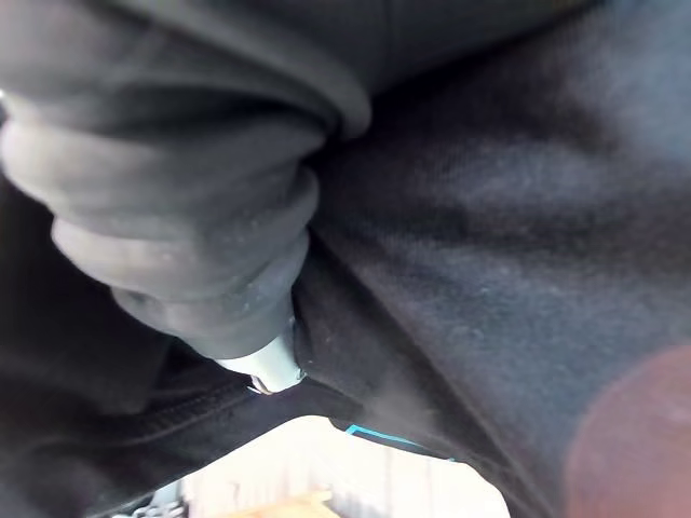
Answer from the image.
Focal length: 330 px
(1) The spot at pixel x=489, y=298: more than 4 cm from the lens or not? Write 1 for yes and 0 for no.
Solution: 1
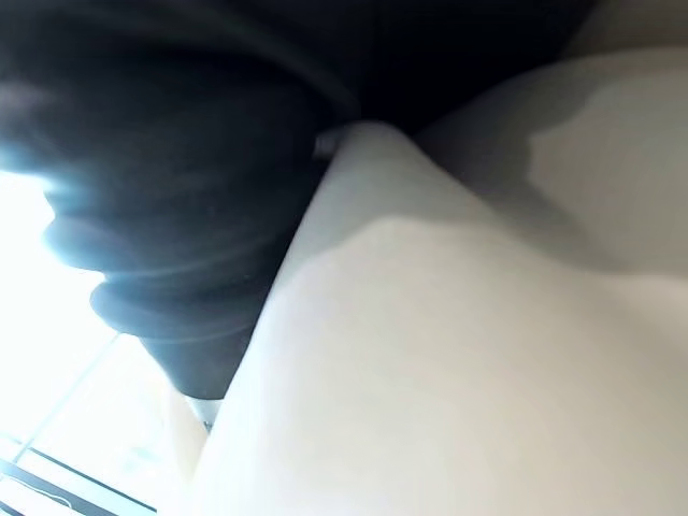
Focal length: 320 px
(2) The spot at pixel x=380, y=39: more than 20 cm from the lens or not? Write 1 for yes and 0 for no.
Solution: 0
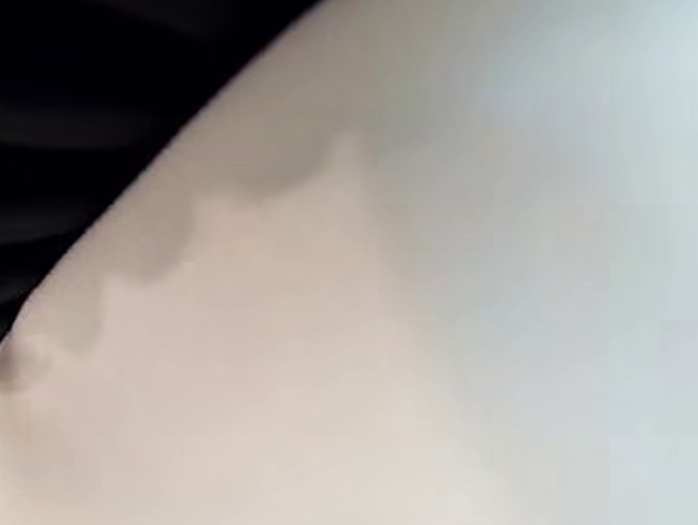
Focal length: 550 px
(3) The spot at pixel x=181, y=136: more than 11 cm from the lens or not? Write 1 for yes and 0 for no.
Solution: 0
